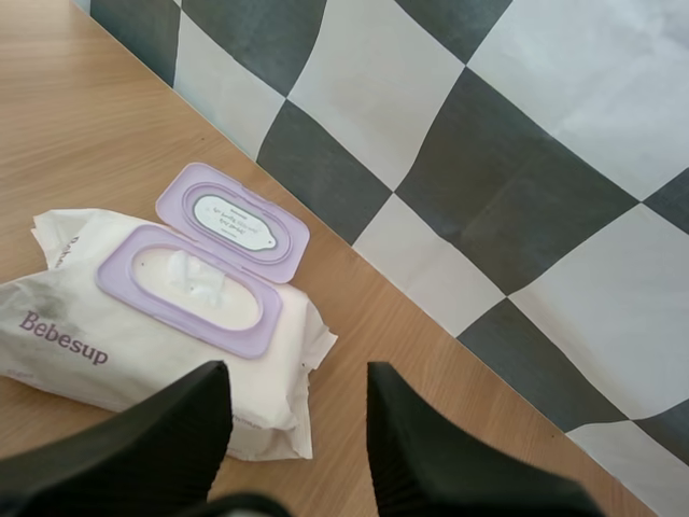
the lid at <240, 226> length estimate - 11.0 cm
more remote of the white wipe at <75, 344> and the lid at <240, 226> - the lid
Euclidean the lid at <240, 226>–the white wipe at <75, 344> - 13.7 cm
